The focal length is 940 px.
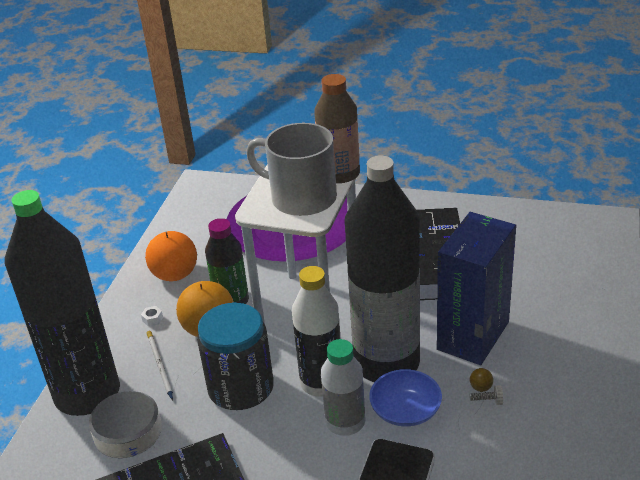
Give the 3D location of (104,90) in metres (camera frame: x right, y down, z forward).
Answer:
(-0.771, -0.535, 3.346)

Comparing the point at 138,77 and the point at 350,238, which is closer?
the point at 350,238

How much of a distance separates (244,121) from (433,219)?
1769mm

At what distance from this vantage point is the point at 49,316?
1.094 meters

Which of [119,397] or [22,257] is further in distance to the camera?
[119,397]

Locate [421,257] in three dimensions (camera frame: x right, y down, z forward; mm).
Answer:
(147, 25, 1358)

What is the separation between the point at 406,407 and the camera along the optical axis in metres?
1.167

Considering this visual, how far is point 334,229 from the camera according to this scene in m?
1.460

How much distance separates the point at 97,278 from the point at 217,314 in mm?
1422

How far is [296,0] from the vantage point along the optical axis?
12.651 ft

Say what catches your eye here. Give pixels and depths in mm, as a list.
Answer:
- bottle (313, 327): 1123 mm

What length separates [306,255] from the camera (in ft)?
4.612

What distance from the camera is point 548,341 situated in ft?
4.092

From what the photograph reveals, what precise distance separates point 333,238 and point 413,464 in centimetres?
44.4

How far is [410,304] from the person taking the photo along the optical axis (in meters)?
1.138

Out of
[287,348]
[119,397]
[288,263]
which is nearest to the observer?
[119,397]

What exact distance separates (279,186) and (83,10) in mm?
3068

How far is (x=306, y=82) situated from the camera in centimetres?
329.2
